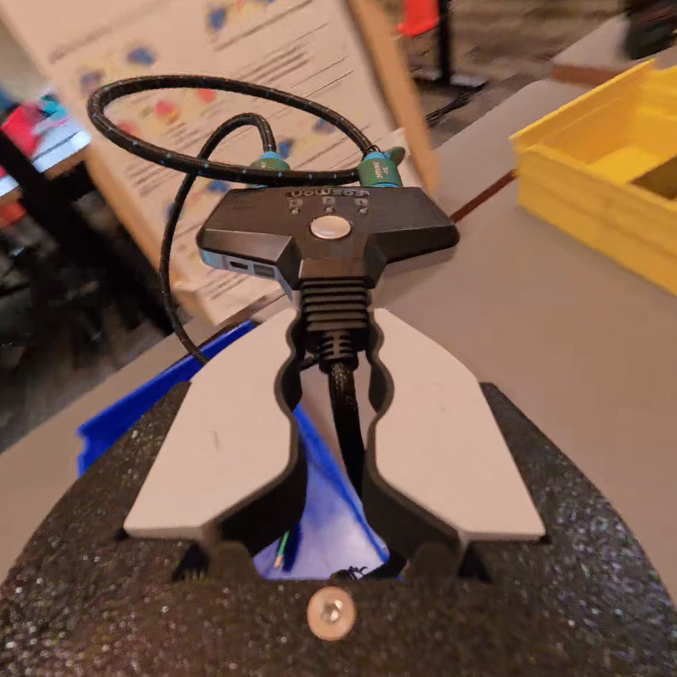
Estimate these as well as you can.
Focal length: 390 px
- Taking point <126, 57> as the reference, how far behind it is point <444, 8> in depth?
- 168.3cm
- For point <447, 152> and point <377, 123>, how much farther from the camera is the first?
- 26.0cm
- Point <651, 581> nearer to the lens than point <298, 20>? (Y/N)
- Y
